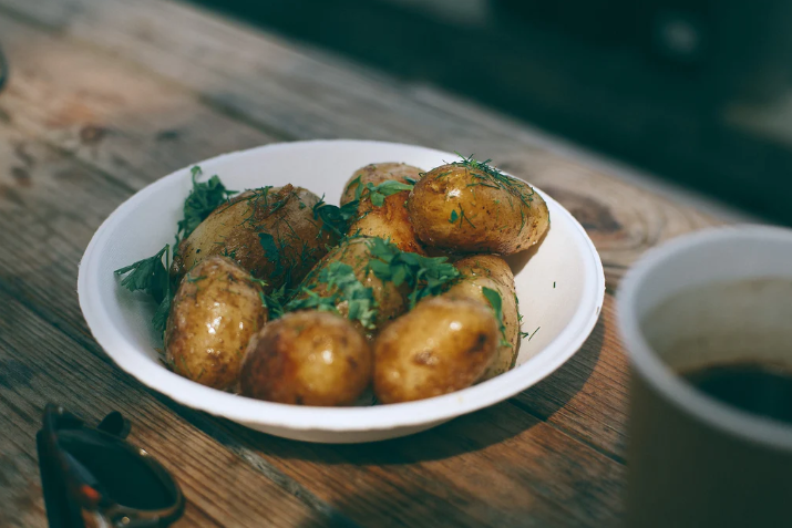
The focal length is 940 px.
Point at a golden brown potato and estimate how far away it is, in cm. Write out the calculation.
Pixel: (260, 236)
Edges: (178, 247), (326, 230)
Apparent size = √((326 - 178)² + (247 - 230)²) = 149 px
Real size ≈ 5.4 cm
Depth = focal length · real size / apparent size = 940 · 5.4 / 149 = 34.1 cm
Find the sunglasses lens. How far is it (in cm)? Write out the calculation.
Pixel: (117, 469)
Edges: (61, 431), (172, 505)
Apparent size = √((172 - 61)² + (505 - 431)²) = 133 px
Real size ≈ 4.0 cm
Depth = focal length · real size / apparent size = 940 · 4.0 / 133 = 28.3 cm
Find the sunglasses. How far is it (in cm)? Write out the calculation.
Pixel: (102, 475)
Edges: (36, 437), (177, 518)
Apparent size = √((177 - 36)² + (518 - 437)²) = 163 px
Real size ≈ 4.9 cm
Depth = focal length · real size / apparent size = 940 · 4.9 / 163 = 28.3 cm
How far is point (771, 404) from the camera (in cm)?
23.3
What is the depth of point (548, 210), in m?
0.353
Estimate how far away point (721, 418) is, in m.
0.211
